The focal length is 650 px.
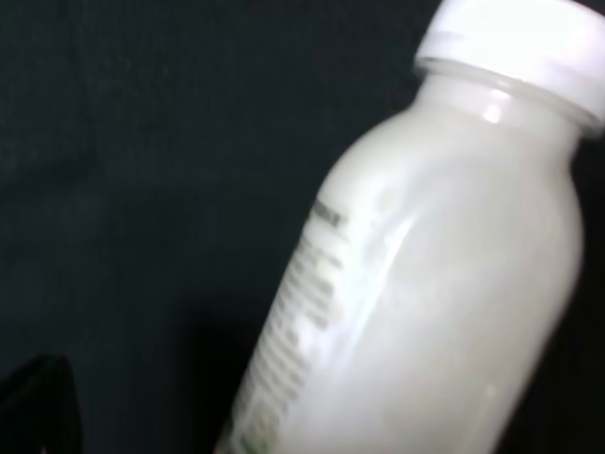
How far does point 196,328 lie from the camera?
0.575 ft

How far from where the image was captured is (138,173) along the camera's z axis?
16.8cm

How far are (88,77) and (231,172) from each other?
41mm

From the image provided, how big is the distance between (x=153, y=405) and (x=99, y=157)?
0.068 m

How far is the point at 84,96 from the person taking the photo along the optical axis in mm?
165

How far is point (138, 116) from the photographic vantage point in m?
0.166

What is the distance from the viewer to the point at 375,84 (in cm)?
16.5

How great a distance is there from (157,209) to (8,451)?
0.091 metres

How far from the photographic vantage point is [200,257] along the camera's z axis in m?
0.172

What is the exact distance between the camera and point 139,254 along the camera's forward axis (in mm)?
172

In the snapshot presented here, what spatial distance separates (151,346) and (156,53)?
7.6 cm

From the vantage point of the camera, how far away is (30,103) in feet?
0.540

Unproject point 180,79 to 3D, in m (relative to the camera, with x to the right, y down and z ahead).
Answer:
(-0.030, -0.037, 0.165)

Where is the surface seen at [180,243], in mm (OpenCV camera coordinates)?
(-32, 4, 172)

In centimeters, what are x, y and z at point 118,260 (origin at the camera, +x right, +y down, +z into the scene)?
(-4.8, 0.9, 17.2)

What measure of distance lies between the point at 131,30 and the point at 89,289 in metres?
0.067

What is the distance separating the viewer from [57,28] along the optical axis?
0.162 m

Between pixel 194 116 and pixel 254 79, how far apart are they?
0.018m
